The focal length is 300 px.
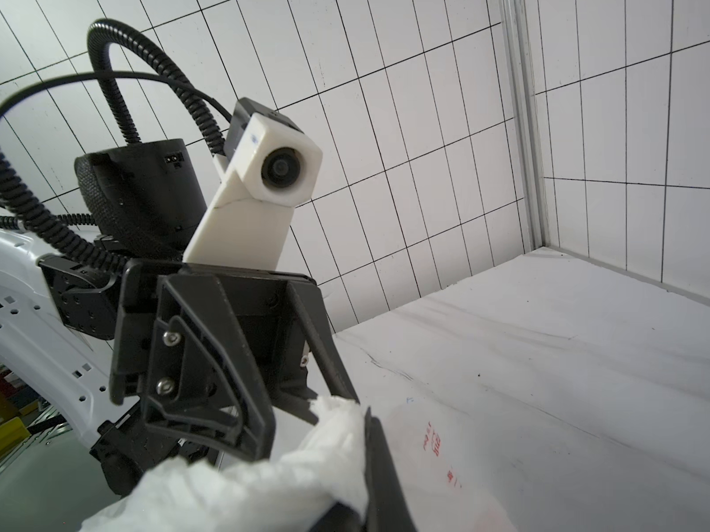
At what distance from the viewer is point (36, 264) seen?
25.4cm

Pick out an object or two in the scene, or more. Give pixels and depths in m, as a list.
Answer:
- bunched handle (340, 428): 0.079 m

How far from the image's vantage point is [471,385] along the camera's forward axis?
0.406 meters

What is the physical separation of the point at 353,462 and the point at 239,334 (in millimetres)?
67

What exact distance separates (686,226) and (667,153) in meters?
0.098

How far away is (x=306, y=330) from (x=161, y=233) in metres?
0.113

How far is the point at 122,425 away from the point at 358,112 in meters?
0.571

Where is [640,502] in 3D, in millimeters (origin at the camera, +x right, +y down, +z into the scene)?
(239, 184, 242)

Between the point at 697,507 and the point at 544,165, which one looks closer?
the point at 697,507

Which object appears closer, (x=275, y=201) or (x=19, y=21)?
(x=275, y=201)

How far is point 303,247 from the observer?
0.635m

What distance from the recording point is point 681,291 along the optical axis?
0.423m

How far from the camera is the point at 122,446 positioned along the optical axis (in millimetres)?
333

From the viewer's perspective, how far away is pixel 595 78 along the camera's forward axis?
458mm

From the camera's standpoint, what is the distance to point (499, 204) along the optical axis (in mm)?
673

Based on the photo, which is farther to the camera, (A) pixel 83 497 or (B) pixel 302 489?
(A) pixel 83 497

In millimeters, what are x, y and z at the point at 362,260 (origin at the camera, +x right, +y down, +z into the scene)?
(18, -12, 663)

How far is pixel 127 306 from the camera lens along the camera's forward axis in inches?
5.40
